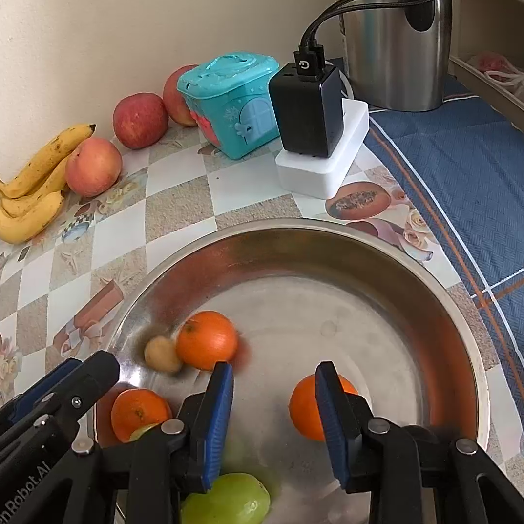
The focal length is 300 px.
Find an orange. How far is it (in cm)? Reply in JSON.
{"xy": [208, 336], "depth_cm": 17.1}
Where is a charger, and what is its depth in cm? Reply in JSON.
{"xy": [305, 91], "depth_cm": 15.5}
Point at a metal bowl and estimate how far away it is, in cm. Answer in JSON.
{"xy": [308, 291], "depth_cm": 19.3}
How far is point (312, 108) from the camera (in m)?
0.17
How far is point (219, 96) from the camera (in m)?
0.20
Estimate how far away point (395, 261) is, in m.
0.16
